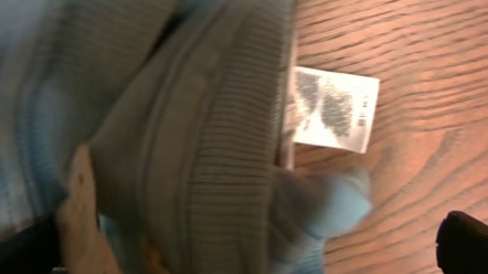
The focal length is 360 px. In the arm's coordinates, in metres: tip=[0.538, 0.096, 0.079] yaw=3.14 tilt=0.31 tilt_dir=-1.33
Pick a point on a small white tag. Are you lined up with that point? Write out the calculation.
Small white tag: at (333, 95)
Going straight down, the gripper lands at: (281, 144)
Offset right in the picture ≈ 0.024 m
Offset up in the picture ≈ 0.023 m
Picture right, in the arm's axes = (cos(yaw), sin(yaw)) = (cos(3.14), sin(3.14)) = (-1.000, 0.002)
Picture up, in the arm's axes = (-sin(yaw), cos(yaw)) = (-0.002, -1.000)
Move = offset right × picture right + offset up × picture up = 0.024 × (-1.000, 0.002) + 0.023 × (-0.002, -1.000) = (-0.024, -0.023) m
Target = tip + move = (0.538, 0.096) + (-0.024, -0.023) = (0.514, 0.073) m
Length of the move = √((-0.024)² + (-0.023)²) = 0.033 m
Lined up (within 0.02 m)? 0.033 ≥ 0.02, so no
